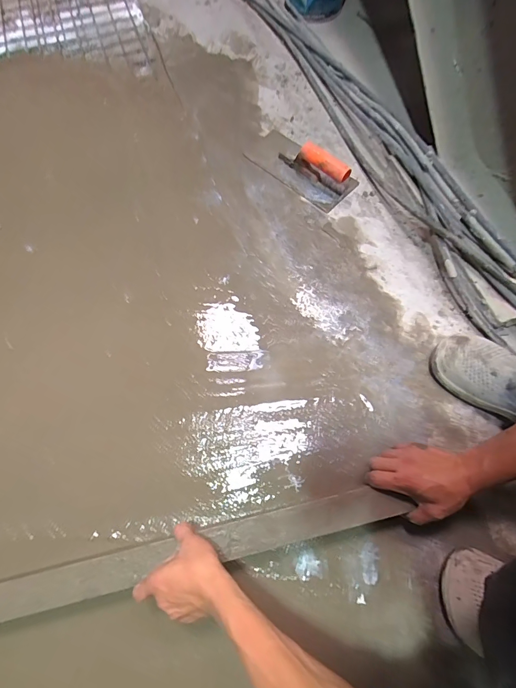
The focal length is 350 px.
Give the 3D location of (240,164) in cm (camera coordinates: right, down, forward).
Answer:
(-3.9, -40.9, 79.0)

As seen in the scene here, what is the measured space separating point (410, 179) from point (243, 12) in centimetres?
79.5

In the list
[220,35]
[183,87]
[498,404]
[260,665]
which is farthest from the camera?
[220,35]

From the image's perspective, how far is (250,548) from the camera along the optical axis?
0.463 meters

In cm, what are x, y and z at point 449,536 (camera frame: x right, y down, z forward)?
(27.6, 27.8, 50.1)

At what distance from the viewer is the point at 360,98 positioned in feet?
2.634

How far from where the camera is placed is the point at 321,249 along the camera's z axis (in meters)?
0.685

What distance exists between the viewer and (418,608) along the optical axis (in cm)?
47.0

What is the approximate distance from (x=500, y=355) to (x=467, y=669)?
1.398ft

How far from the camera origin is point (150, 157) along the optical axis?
78.3 cm

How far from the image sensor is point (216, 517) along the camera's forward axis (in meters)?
0.517

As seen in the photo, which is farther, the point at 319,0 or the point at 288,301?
the point at 319,0

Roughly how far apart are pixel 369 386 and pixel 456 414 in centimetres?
14.4

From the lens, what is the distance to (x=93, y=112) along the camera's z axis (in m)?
0.882

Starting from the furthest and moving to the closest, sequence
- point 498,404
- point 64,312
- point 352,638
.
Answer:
point 64,312, point 498,404, point 352,638

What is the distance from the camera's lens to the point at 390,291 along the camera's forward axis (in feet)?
2.147

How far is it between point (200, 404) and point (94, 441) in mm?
183

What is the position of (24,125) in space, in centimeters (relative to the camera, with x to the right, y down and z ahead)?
(-62.4, -58.2, 92.8)

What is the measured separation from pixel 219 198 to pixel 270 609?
73.6 cm

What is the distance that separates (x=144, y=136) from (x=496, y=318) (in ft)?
2.733

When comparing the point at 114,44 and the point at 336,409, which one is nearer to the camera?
the point at 336,409

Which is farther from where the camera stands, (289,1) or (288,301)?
(289,1)

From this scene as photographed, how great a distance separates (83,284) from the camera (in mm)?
681
